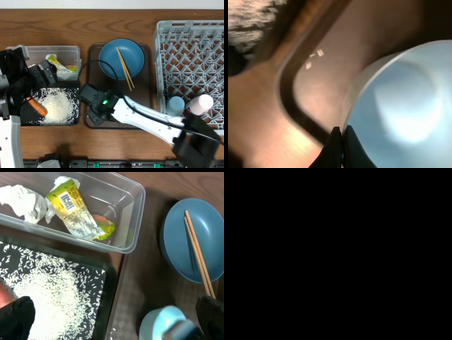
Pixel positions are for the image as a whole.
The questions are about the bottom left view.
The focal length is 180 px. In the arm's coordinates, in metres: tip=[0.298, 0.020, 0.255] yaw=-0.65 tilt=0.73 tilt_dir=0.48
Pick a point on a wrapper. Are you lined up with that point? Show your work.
Wrapper: at (76, 211)
Spot straight below the gripper: (65, 285)
Gap right in the picture ≈ 0.006 m
Gap up in the picture ≈ 0.133 m
Picture right, in the arm's axes = (cos(yaw), sin(yaw)) = (cos(-0.65), sin(-0.65)) = (0.796, -0.605)
Picture up, in the arm's axes = (-sin(yaw), cos(yaw)) = (0.605, 0.796)
Move = gap right · picture right + gap up · picture up = 0.006 · (0.796, -0.605) + 0.133 · (0.605, 0.796) = (0.085, 0.102) m
New position = tip + move = (0.298, 0.020) + (0.085, 0.102) = (0.383, 0.122) m
Distance to move = √(0.085² + 0.102²) = 0.133 m
Lined up (within 0.02 m)? 0.133 ≥ 0.02, so no
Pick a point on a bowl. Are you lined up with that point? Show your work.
Bowl: at (164, 321)
Spot straight below the gripper: (65, 285)
Gap right in the picture ≈ 0.174 m
Gap up in the picture ≈ -0.065 m
Picture right, in the arm's axes = (cos(yaw), sin(yaw)) = (cos(-0.65), sin(-0.65)) = (0.796, -0.605)
Picture up, in the arm's axes = (-sin(yaw), cos(yaw)) = (0.605, 0.796)
Move = gap right · picture right + gap up · picture up = 0.174 · (0.796, -0.605) + (-0.065) · (0.605, 0.796) = (0.099, -0.157) m
New position = tip + move = (0.298, 0.020) + (0.099, -0.157) = (0.397, -0.137) m
Distance to move = √(0.099² + (-0.157)²) = 0.186 m
Lined up (within 0.02 m)? 0.186 ≥ 0.02, so no
